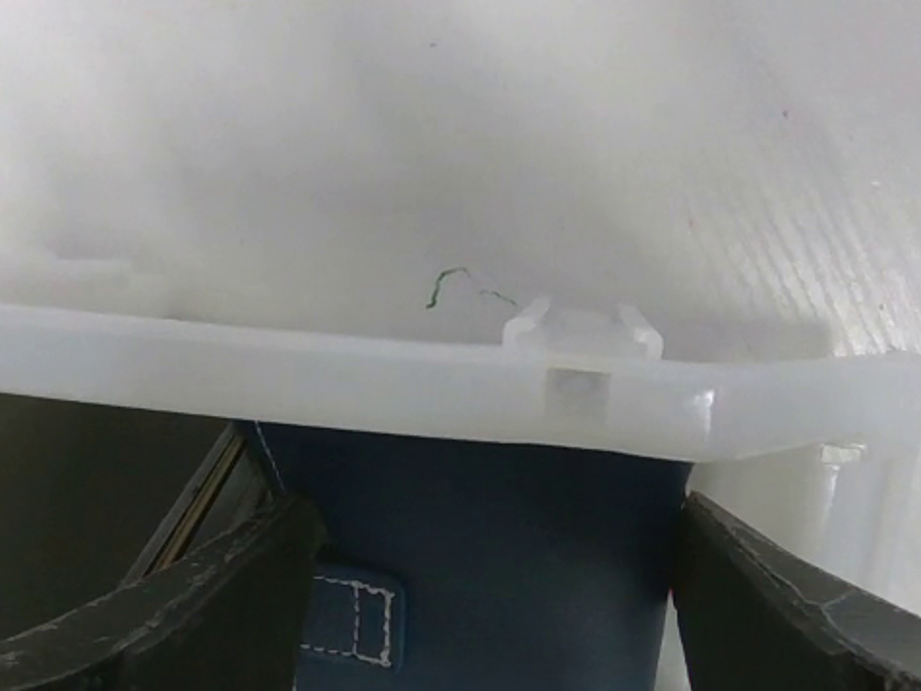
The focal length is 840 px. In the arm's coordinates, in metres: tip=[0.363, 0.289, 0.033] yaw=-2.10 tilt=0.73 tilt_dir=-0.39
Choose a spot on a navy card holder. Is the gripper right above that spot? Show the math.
Navy card holder: at (492, 686)
Where the gripper would land: (486, 509)
Offset right in the picture: about 0.002 m
Offset up in the picture: about -0.030 m
Picture right, in the arm's axes = (cos(yaw), sin(yaw)) = (cos(-2.10), sin(-2.10)) = (-0.505, -0.863)
Picture up, in the arm's axes = (-sin(yaw), cos(yaw)) = (0.863, -0.505)
Move = offset right * picture right + offset up * picture up = 0.002 * (-0.505, -0.863) + (-0.030) * (0.863, -0.505) = (-0.027, 0.013) m
Target = tip + move = (0.363, 0.289) + (-0.027, 0.013) = (0.336, 0.302) m
Length of the move = sqrt((-0.027)^2 + 0.013^2) = 0.030 m
Lined up (within 0.02 m)? 0.030 >= 0.02, so no
